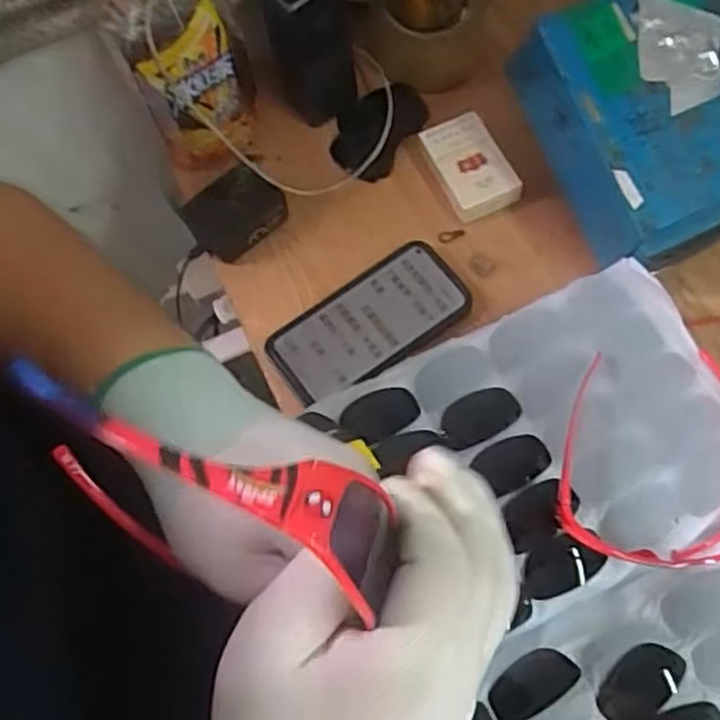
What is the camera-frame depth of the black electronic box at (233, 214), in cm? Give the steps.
Opposite edges: (198, 249), (277, 186)
Physical span across the view ≈ 8.8 cm
Span in pixels = √((277 - 198)² + (249 - 186)²) = 101 px
Focal length ≈ 750 px
Depth = focal length × physical span / span in pixels = 750 × 8.8 / 101 = 65.3 cm
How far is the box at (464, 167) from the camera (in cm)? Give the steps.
Opposite edges: (446, 120), (498, 212)
Physical span across the view ≈ 9.2 cm
Span in pixels = √((498 - 446)² + (212 - 120)²) = 106 px
Depth = focal length × physical span / span in pixels = 750 × 9.2 / 106 = 65.1 cm
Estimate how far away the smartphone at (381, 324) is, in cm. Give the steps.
Opposite edges: (285, 383), (454, 270)
Physical span across the view ≈ 16.5 cm
Span in pixels = √((454 - 285)² + (383 - 270)²) = 203 px
Depth = focal length × physical span / span in pixels = 750 × 16.5 / 203 = 61.0 cm
